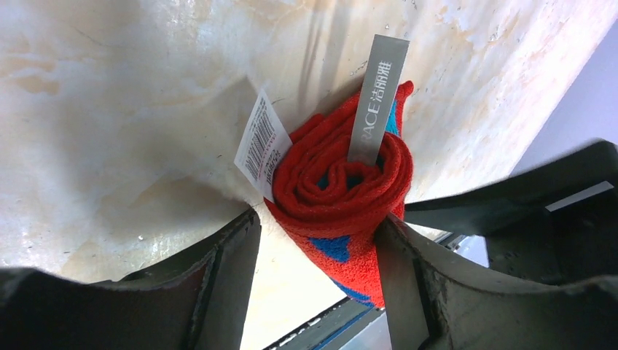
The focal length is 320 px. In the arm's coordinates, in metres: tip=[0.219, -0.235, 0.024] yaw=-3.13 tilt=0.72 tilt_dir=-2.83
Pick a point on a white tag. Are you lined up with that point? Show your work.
White tag: pixel (264, 146)
Going straight down, the gripper lands at: (314, 215)
Error right in the picture ≈ -0.016 m
Error up in the picture ≈ 0.038 m
Picture right, in the arm's axes = (cos(yaw), sin(yaw)) = (cos(-3.13), sin(-3.13)) = (-1.000, -0.012)
Picture up, in the arm's axes = (-sin(yaw), cos(yaw)) = (0.012, -1.000)
Move = error right · picture right + error up · picture up = -0.016 · (-1.000, -0.012) + 0.038 · (0.012, -1.000) = (0.016, -0.038) m
Goal = tip + move = (0.219, -0.235) + (0.016, -0.038) = (0.235, -0.273) m
Length of the move = √(0.016² + (-0.038)²) = 0.041 m
Lined up (within 0.02 m)? 0.041 ≥ 0.02, so no
